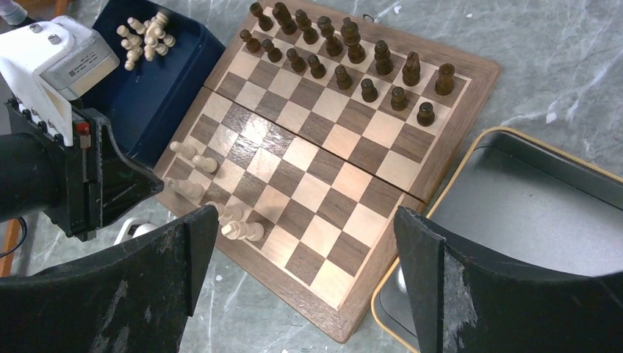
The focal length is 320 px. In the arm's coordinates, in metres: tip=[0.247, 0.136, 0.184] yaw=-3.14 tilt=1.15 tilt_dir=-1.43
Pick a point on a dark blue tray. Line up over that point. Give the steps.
Dark blue tray: at (143, 97)
Spot straight below the gripper: (362, 236)
Offset right in the picture ≈ -0.305 m
Offset up in the picture ≈ 0.198 m
Picture right, in the arm's axes = (cos(yaw), sin(yaw)) = (cos(-3.14), sin(-3.14)) = (-1.000, -0.002)
Picture up, in the arm's axes = (-sin(yaw), cos(yaw)) = (0.002, -1.000)
Move = offset right × picture right + offset up × picture up = -0.305 × (-1.000, -0.002) + 0.198 × (0.002, -1.000) = (0.305, -0.197) m
Target = tip + move = (0.247, 0.136) + (0.305, -0.197) = (0.552, -0.061) m
Distance to move = √(0.305² + (-0.197)²) = 0.363 m
Lined up before the move (within 0.02 m)? 0.363 ≥ 0.02, so no
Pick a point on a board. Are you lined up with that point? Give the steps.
Board: at (328, 158)
Spot straight below the gripper: (362, 236)
Offset right in the picture ≈ -0.031 m
Offset up in the picture ≈ 0.076 m
Picture right, in the arm's axes = (cos(yaw), sin(yaw)) = (cos(-3.14), sin(-3.14)) = (-1.000, -0.002)
Picture up, in the arm's axes = (-sin(yaw), cos(yaw)) = (0.002, -1.000)
Move = offset right × picture right + offset up × picture up = -0.031 × (-1.000, -0.002) + 0.076 × (0.002, -1.000) = (0.031, -0.076) m
Target = tip + move = (0.247, 0.136) + (0.031, -0.076) = (0.278, 0.060) m
Distance to move = √(0.031² + (-0.076)²) = 0.082 m
Lined up (within 0.02 m)? 0.082 ≥ 0.02, so no
